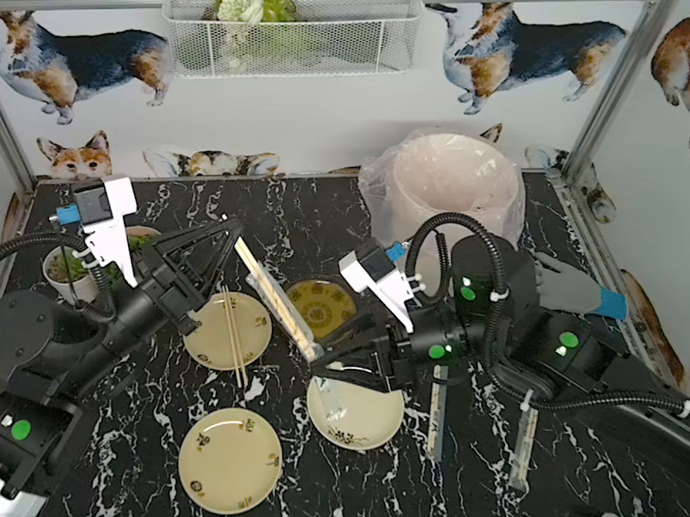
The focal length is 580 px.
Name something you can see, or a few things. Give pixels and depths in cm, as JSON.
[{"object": "cream plate", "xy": [228, 455], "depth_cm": 85.7}]
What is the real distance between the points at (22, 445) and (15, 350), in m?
0.10
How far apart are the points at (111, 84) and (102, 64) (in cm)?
4.6
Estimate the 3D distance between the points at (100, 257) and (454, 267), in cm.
31.5
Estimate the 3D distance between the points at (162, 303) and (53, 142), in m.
0.87
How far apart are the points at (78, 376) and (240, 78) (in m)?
0.59
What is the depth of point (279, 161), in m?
1.27
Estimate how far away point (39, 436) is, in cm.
45.4
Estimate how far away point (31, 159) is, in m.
1.24
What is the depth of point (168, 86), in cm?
112.8
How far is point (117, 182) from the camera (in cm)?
47.2
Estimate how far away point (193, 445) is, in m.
0.87
